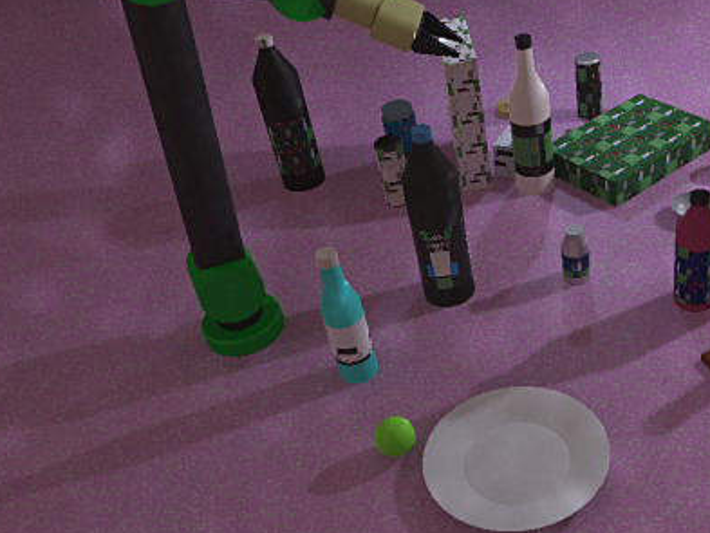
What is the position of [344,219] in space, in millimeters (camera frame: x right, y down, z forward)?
(-17, -90, 1780)

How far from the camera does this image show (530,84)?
1600 millimetres

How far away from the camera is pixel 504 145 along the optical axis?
5.728 ft

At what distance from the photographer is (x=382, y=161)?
1.720 m

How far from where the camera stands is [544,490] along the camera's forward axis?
1.154 m

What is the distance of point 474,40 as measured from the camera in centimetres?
232.8

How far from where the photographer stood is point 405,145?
1.817m

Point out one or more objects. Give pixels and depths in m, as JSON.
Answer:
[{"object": "bottle", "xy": [575, 257], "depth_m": 1.446}, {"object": "box", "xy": [467, 109], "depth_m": 1.671}, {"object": "can", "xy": [391, 167], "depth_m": 1.721}]

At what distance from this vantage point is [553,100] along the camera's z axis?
2003 mm

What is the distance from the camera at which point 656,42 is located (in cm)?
213.8

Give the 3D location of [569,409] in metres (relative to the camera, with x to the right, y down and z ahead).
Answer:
(0.304, 0.202, 1.240)
